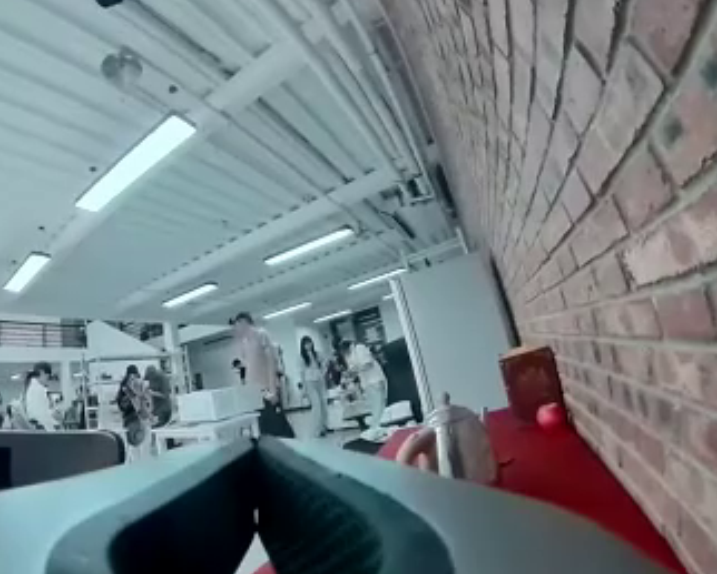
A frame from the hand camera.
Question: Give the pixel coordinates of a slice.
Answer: Not found

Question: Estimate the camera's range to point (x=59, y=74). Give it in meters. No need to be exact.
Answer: About 1.2 meters

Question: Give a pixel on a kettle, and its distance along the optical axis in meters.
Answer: (x=448, y=441), 0.6 meters

